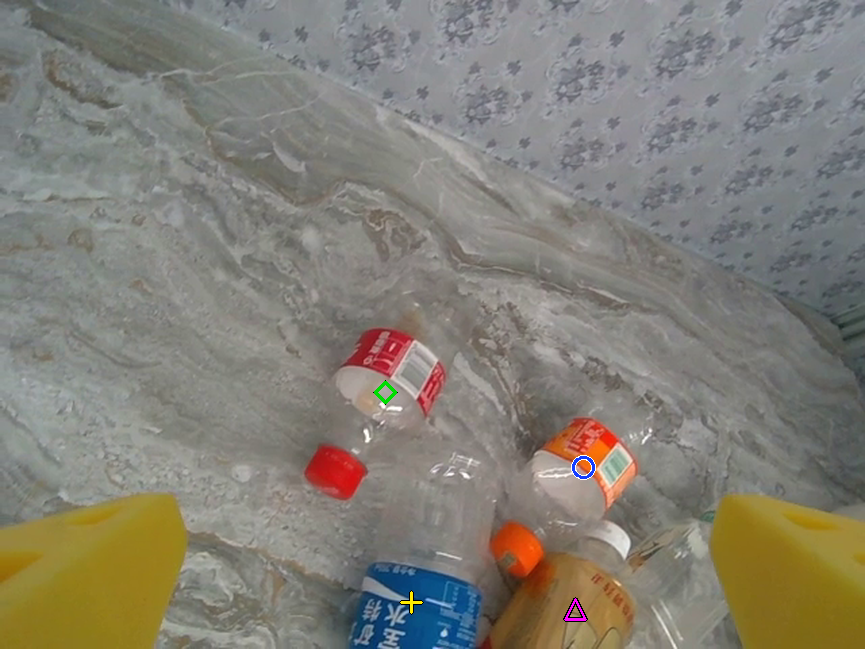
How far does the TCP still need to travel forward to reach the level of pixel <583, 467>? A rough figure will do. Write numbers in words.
Two hundred eight millimetres.
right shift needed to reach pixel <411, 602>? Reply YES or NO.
NO.
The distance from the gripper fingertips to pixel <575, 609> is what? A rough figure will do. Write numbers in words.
Two hundred fifty-one millimetres.
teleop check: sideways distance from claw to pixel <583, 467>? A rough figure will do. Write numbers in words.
Right: ninety-two millimetres.
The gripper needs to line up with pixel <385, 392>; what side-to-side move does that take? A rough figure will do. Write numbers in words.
Left: thirty-four millimetres.
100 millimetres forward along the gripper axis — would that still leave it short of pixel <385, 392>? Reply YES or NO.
YES.
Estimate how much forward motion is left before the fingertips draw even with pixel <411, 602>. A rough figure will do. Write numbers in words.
One hundred five millimetres.
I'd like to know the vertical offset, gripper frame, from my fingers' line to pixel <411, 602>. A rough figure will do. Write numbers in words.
Down: one hundred sixty-one millimetres.
